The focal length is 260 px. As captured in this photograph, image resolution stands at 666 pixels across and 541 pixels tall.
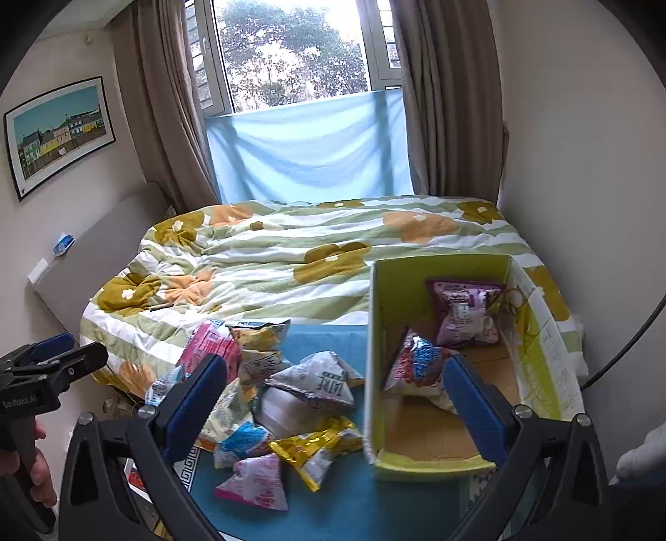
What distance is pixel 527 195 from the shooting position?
37.62 inches

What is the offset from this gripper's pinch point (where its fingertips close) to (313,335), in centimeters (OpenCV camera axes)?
(-3.9, 6.2, 34.6)

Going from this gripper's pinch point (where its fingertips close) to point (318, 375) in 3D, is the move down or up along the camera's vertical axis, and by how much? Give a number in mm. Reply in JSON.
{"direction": "down", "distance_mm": 79}

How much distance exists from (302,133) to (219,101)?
59.0 cm

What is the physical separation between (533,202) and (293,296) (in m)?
1.193

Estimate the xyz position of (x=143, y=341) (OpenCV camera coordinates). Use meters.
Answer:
(-0.694, 0.215, 0.727)

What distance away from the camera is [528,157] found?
85.6 cm

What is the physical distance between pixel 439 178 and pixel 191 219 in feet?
4.561

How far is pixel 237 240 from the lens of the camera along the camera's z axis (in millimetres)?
1099

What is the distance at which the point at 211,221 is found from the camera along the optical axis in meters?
1.219

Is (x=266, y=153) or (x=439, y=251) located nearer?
(x=439, y=251)

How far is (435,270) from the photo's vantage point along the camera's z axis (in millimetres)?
394

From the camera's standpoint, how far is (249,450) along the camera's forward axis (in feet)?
0.876

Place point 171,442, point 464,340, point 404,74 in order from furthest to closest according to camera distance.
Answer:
point 404,74, point 464,340, point 171,442

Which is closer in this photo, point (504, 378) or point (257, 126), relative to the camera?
point (504, 378)

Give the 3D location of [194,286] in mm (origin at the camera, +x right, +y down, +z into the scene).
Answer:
(-586, 14, 968)

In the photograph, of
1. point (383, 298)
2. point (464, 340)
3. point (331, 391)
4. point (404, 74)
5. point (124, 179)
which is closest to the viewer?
point (331, 391)

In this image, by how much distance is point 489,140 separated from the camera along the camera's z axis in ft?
3.535

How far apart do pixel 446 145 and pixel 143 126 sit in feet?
5.966

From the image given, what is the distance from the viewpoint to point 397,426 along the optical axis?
303mm

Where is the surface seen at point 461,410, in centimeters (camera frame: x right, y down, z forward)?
(5.6, 5.6, 9.1)

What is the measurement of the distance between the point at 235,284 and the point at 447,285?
788 millimetres

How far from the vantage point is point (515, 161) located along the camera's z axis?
99.0 cm

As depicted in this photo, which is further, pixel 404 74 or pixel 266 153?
pixel 266 153

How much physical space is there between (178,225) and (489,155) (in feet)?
5.846

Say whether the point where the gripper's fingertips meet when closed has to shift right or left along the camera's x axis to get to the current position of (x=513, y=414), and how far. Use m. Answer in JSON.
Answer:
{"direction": "right", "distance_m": 0.062}

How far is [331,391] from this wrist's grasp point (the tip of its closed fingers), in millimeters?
191
